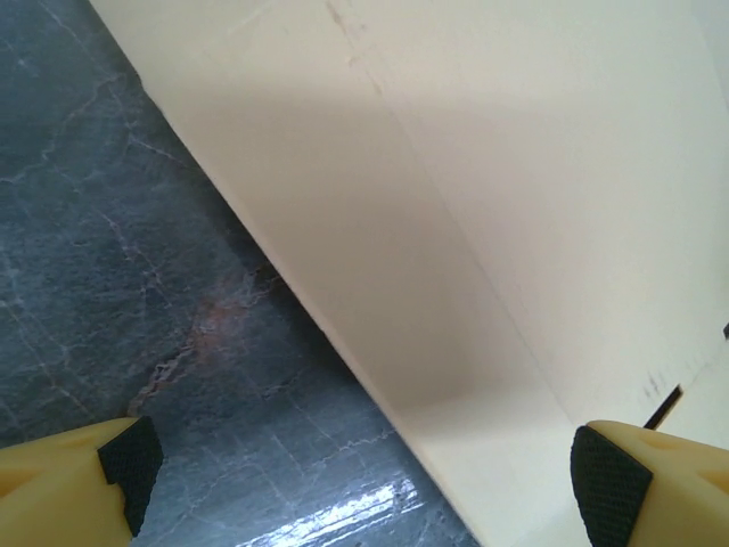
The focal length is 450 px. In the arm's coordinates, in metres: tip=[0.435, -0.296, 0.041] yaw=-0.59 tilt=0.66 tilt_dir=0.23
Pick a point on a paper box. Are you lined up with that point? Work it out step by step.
Paper box: at (513, 228)
Going straight down, the gripper lands at: (320, 410)
Gap right in the image: about 0.061 m
Gap up in the image: about 0.049 m
Image right, in the arm's axes = (cos(yaw), sin(yaw)) = (cos(-0.59), sin(-0.59)) = (0.831, -0.556)
Image up, in the arm's axes = (-sin(yaw), cos(yaw)) = (0.556, 0.831)
Move = gap right * image right + gap up * image up = 0.061 * (0.831, -0.556) + 0.049 * (0.556, 0.831) = (0.078, 0.007) m
Target = tip + move = (0.435, -0.296) + (0.078, 0.007) = (0.513, -0.289) m
Distance to move = sqrt(0.078^2 + 0.007^2) = 0.078 m
Lined up (within 0.02 m)? 0.078 >= 0.02, so no
